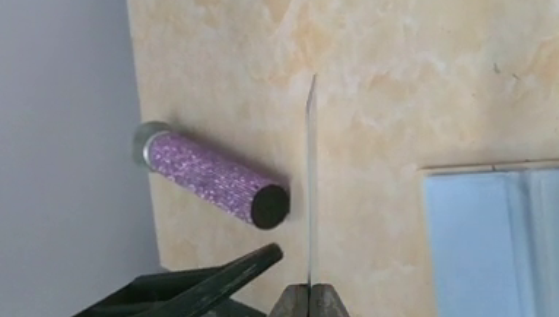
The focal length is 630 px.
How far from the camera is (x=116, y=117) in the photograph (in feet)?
2.58

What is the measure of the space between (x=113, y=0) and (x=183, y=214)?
0.29 m

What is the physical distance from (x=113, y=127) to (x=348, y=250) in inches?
17.97

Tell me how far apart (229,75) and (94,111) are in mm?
301

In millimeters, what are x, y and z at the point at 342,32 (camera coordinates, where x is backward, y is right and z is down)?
(-392, 39, -76)

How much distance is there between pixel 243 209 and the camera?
0.46m

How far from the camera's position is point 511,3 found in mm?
280

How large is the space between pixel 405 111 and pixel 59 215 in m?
0.53

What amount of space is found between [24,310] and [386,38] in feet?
1.86

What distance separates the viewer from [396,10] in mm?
348

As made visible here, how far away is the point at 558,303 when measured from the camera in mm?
263

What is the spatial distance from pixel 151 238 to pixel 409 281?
50.5 centimetres

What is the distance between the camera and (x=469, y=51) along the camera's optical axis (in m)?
0.30

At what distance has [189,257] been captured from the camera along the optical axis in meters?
0.66

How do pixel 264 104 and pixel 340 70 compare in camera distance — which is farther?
pixel 264 104

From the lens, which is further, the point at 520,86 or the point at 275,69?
the point at 275,69

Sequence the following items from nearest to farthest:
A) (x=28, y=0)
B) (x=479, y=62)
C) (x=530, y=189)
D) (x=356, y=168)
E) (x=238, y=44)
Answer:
(x=530, y=189) < (x=479, y=62) < (x=356, y=168) < (x=238, y=44) < (x=28, y=0)

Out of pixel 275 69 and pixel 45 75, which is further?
pixel 45 75

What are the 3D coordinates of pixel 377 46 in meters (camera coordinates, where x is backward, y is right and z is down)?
(-0.364, 0.056, -0.064)

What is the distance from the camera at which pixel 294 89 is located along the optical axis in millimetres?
447

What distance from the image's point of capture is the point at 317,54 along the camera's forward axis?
1.371 ft

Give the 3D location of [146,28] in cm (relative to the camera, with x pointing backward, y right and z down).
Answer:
(-68.9, -13.8, -13.6)

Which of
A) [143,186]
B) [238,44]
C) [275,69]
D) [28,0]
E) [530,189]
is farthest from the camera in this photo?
[143,186]
